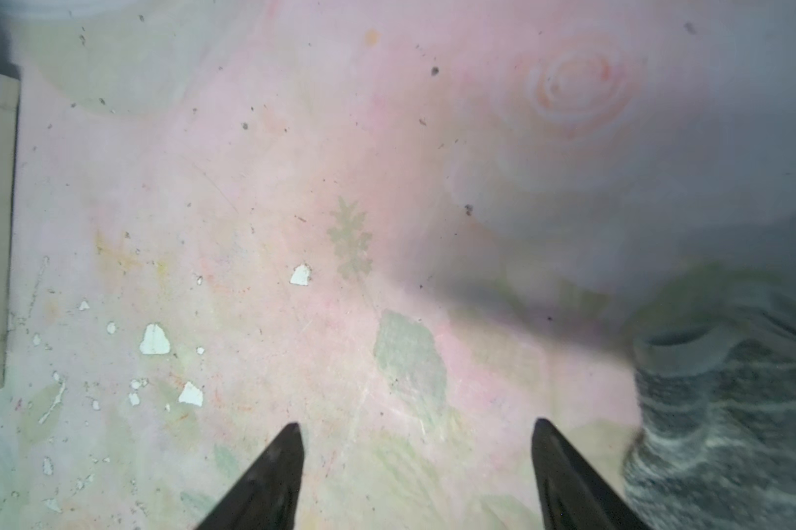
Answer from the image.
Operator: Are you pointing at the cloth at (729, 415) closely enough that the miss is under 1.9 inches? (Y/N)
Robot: N.
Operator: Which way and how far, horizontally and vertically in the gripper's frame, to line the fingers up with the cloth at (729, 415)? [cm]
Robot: Right by 11.5 centimeters / down by 2.0 centimeters.
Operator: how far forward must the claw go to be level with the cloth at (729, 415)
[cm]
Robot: 2.1 centimeters.
